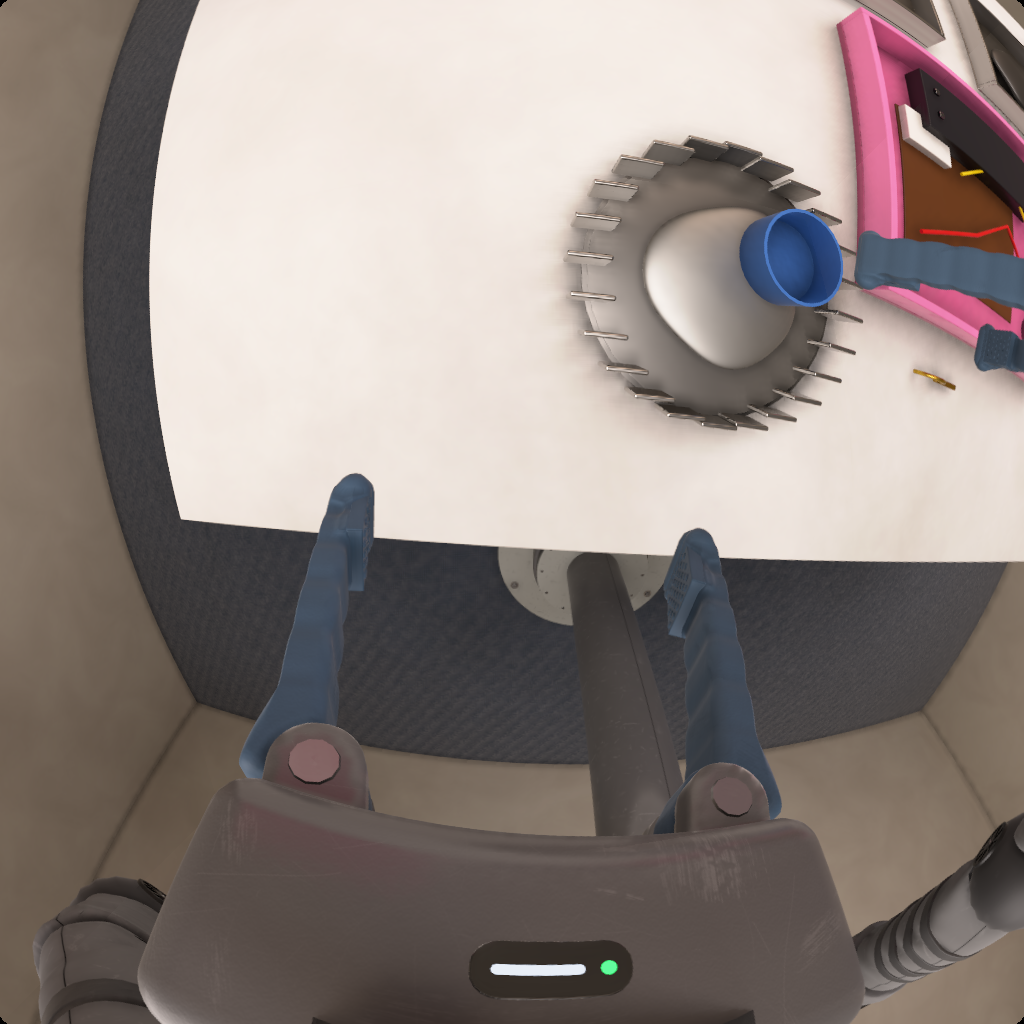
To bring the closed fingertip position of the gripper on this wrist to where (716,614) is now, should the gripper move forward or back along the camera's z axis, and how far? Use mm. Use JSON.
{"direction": "back", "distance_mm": 53}

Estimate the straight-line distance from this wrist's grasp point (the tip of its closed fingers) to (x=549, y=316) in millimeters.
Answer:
284

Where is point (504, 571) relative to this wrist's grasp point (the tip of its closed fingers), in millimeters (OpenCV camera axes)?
(-29, 170, 1121)

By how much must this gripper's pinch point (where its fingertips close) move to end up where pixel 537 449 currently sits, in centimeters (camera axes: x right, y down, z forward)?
(2.0, -7.3, 26.2)

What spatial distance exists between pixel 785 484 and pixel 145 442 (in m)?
1.859

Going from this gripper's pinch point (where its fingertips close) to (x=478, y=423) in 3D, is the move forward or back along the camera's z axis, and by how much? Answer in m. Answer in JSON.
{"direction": "forward", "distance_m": 0.252}

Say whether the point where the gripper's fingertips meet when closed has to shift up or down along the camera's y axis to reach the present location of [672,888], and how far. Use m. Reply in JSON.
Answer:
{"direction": "down", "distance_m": 0.041}

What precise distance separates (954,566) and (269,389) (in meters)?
2.612

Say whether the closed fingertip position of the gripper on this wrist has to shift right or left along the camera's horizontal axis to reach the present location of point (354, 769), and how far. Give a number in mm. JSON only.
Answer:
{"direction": "left", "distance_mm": 32}

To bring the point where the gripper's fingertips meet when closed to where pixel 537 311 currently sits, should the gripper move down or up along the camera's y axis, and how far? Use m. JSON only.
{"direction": "up", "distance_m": 0.199}

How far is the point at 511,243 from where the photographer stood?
0.352m

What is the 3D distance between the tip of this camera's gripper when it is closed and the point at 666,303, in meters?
0.295

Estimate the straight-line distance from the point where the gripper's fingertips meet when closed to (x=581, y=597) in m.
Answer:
0.859

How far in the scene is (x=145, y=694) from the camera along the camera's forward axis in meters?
1.433

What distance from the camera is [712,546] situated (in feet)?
0.525

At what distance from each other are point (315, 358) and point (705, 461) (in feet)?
1.407

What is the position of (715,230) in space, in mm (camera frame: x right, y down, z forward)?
(186, -257, 308)

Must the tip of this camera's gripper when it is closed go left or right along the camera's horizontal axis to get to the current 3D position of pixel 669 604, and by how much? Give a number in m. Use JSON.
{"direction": "right", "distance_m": 0.056}

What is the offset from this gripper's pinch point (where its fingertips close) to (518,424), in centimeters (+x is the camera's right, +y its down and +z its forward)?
(0.1, -9.7, 25.1)

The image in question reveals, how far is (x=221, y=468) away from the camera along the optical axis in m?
0.457
